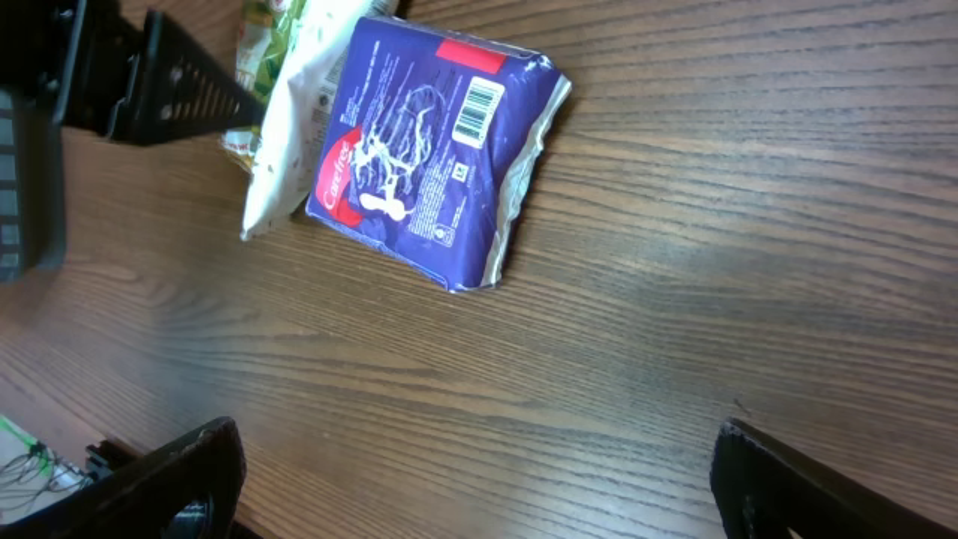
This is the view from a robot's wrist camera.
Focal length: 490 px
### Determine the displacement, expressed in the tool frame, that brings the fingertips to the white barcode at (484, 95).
0.4 cm right / 4.9 cm up / 18.3 cm forward

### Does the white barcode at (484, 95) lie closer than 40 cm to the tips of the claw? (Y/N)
Y

